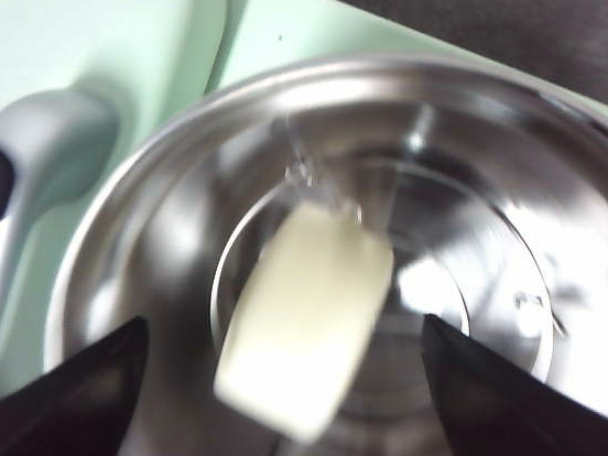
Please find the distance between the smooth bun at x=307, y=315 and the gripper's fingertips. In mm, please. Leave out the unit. 8
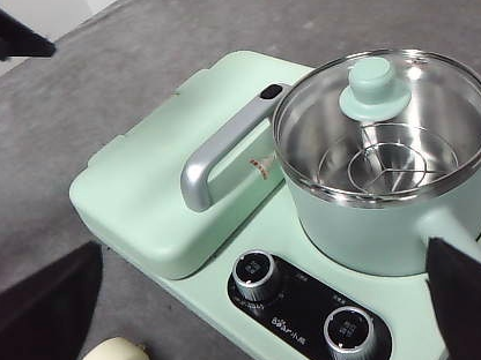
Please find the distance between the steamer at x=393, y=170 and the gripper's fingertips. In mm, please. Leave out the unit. 277
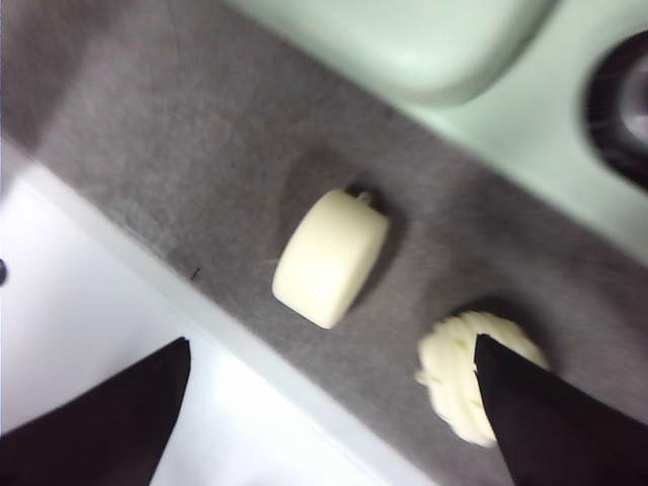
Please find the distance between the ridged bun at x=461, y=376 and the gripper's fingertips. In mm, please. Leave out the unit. 96
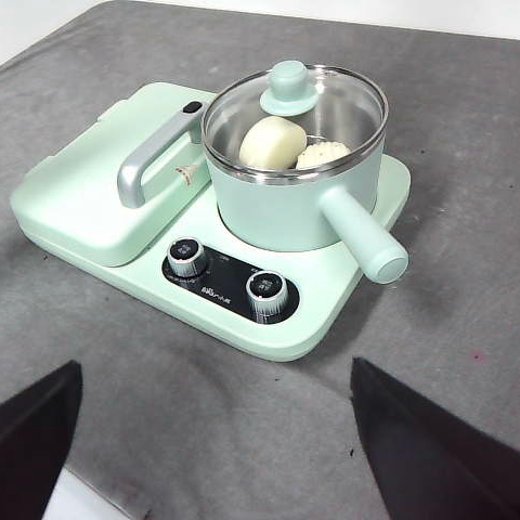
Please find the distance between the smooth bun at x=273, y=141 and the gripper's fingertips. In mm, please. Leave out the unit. 344
